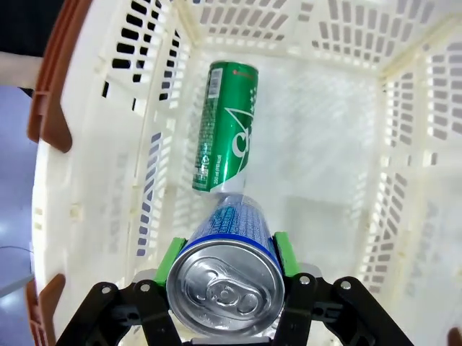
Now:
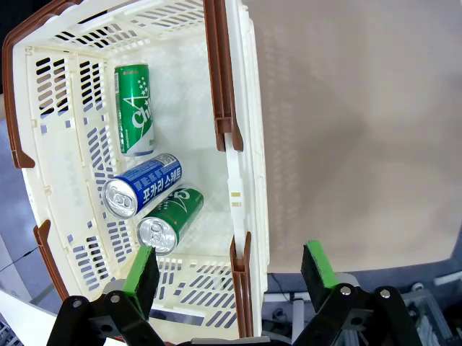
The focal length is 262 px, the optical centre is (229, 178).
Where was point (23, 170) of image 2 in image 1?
[42, 150]
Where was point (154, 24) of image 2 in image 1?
[317, 25]
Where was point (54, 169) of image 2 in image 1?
[96, 174]
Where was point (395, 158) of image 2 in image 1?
out of view
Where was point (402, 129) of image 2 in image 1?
out of view
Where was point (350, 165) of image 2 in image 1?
hidden
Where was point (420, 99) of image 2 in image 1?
out of view
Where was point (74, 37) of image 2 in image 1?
out of view
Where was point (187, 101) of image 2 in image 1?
[298, 142]
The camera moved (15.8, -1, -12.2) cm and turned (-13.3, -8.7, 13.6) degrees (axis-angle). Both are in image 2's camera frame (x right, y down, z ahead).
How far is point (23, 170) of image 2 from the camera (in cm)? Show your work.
Same point in image 1: (42, 150)
Lens distortion: too large to triangulate
Depth: about 23.0 cm
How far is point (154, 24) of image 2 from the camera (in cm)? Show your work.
Same point in image 1: (317, 25)
Lens distortion: too large to triangulate
Depth: about 27.3 cm
